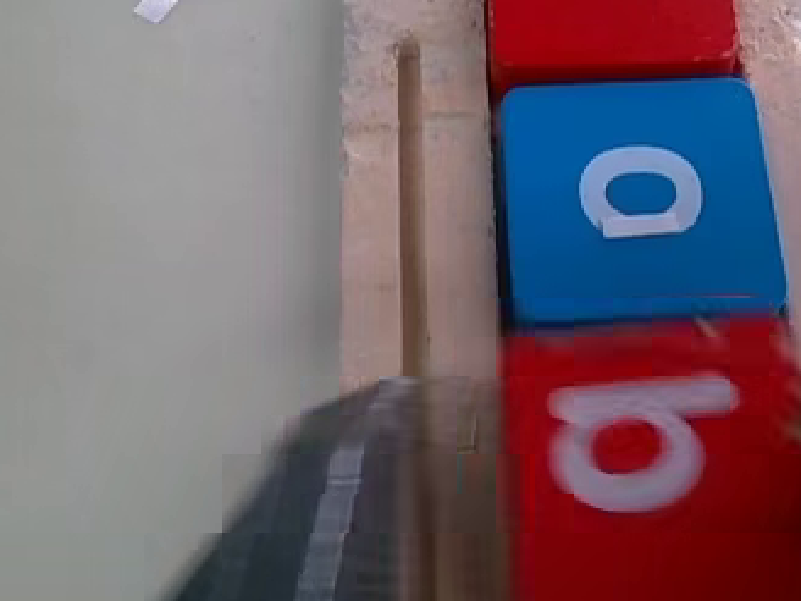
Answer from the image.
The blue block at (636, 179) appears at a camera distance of 4 inches.
